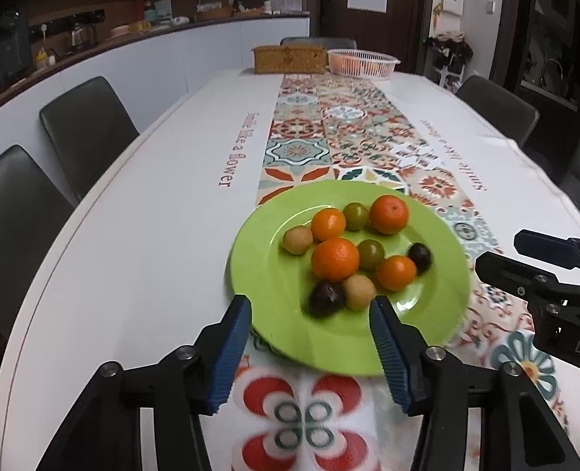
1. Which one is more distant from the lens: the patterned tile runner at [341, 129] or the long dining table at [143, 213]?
The patterned tile runner.
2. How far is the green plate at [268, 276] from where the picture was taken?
About 23.0 centimeters.
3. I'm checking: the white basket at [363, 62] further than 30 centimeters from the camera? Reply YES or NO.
YES.
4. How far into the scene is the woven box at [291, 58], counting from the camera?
About 80.1 centimeters.
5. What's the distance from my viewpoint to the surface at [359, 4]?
About 156.9 centimeters.
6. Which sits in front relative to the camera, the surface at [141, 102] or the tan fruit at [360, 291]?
The tan fruit at [360, 291].
